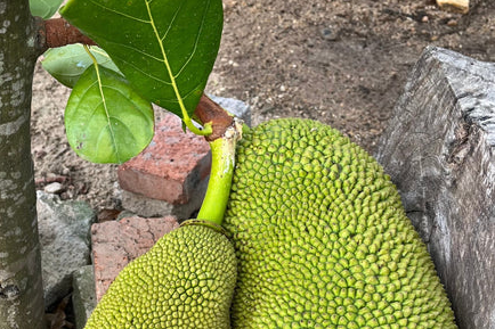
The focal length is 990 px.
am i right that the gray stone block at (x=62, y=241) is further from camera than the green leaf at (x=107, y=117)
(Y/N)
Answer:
Y
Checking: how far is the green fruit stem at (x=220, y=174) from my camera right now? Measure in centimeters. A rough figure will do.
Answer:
I'd say 109 cm.
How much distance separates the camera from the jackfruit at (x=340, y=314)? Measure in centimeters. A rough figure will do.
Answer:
Approximately 102 cm.
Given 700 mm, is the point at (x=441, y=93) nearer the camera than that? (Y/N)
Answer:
N
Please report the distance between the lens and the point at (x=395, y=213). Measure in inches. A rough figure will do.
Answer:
I'd estimate 42 in.
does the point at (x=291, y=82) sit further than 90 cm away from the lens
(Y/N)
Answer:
Y
